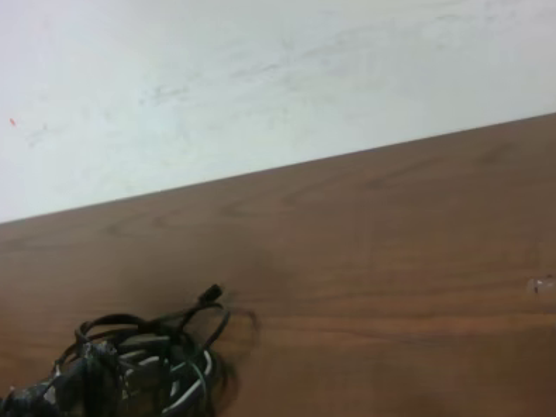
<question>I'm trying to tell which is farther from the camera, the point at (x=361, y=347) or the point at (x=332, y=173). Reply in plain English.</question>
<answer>Measured from the camera, the farther of the point at (x=361, y=347) and the point at (x=332, y=173) is the point at (x=332, y=173).</answer>
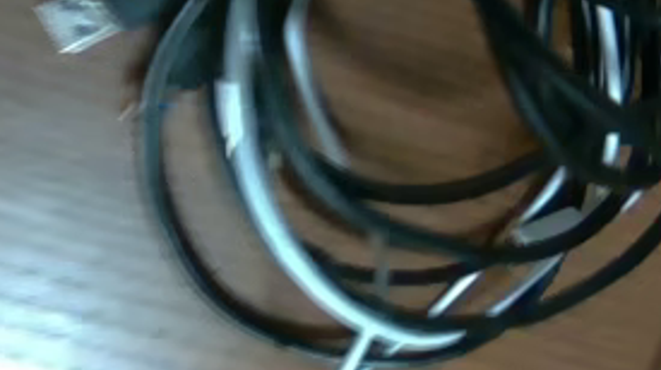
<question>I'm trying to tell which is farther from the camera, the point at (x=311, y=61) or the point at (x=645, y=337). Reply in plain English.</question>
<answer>Measured from the camera, the farther of the point at (x=311, y=61) and the point at (x=645, y=337) is the point at (x=645, y=337).</answer>
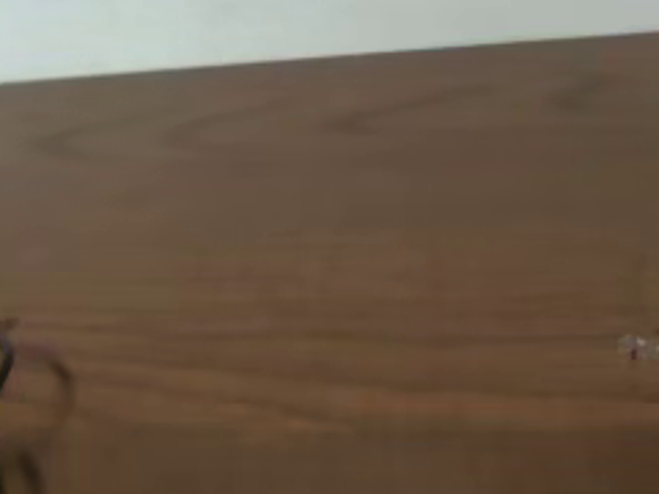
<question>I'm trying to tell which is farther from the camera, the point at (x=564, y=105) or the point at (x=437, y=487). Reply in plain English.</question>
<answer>Measured from the camera, the farther of the point at (x=564, y=105) and the point at (x=437, y=487) is the point at (x=564, y=105).</answer>
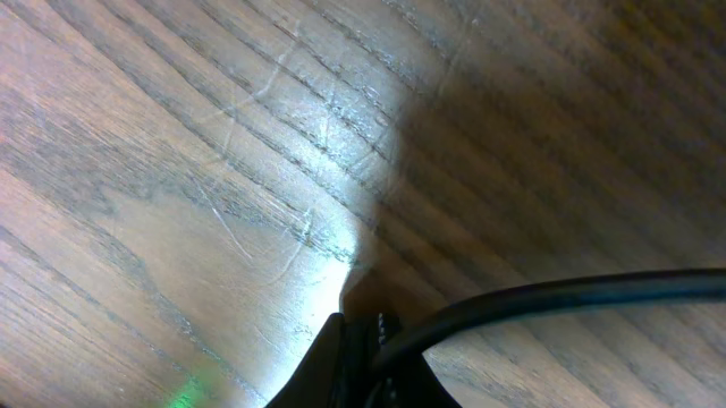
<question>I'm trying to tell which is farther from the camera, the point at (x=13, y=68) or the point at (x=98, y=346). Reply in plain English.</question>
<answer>Measured from the camera, the farther of the point at (x=13, y=68) and the point at (x=98, y=346) is the point at (x=98, y=346).</answer>
